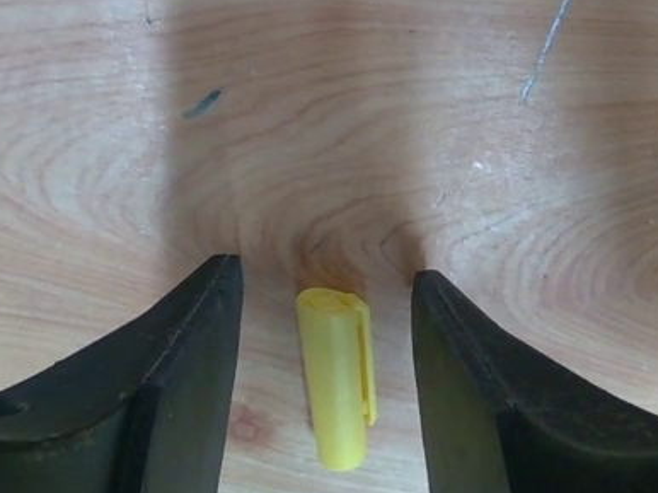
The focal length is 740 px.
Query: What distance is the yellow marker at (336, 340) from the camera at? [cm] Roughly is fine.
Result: It's roughly 15 centimeters from the lens.
